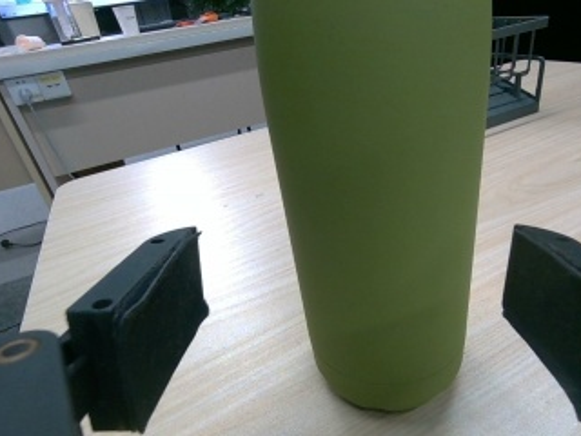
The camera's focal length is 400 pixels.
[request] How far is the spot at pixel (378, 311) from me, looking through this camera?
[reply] It's about 13.7 cm away.
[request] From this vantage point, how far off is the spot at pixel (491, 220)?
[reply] 28.0 cm or so.
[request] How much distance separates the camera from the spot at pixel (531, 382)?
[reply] Estimated at 16.6 cm.
